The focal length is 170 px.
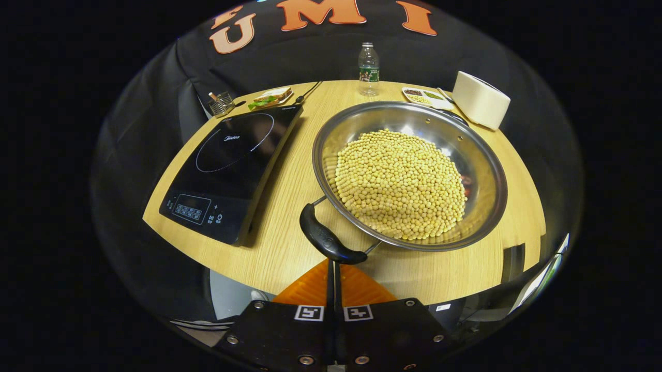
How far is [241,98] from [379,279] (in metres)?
0.92

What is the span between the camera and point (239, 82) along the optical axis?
1.996 ft

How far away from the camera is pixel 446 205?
0.19 meters

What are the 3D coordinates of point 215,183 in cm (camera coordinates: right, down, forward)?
(-18.8, -1.2, 22.1)

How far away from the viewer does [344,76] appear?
58.3cm

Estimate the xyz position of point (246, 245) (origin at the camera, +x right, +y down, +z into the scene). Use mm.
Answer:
(-127, 93, 210)

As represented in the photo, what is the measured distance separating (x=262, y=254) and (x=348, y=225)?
12.9 centimetres

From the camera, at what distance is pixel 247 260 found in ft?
0.64

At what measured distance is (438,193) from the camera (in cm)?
20.5

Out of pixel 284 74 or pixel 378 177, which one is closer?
pixel 378 177

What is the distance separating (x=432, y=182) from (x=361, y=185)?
111mm

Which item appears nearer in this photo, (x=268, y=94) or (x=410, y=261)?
(x=410, y=261)

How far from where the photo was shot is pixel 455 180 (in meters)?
0.21

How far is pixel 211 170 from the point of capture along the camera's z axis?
241 mm

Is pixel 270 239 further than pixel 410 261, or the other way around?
pixel 270 239

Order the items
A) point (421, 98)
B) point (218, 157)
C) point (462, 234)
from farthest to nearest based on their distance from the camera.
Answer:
point (421, 98) > point (218, 157) > point (462, 234)

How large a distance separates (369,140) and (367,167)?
0.07 metres

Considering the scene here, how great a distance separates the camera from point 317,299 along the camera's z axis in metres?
0.08

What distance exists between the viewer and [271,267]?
18.9 centimetres

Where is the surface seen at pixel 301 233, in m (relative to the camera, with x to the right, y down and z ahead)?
(-0.041, 0.067, 0.215)

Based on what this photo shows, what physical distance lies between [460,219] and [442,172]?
0.09 m

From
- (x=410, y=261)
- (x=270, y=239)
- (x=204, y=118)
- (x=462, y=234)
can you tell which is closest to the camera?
(x=462, y=234)

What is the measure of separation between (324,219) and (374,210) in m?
0.07
